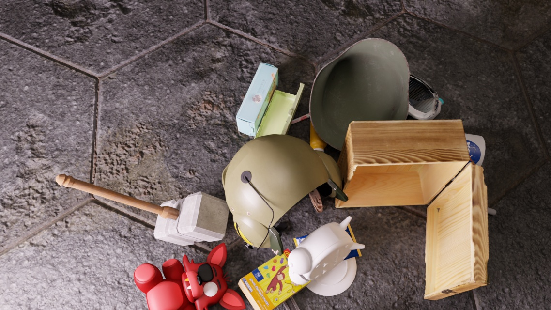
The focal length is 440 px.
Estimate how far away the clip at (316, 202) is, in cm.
106.7
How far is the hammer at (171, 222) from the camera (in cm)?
87.8
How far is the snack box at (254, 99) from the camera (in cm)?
112.5
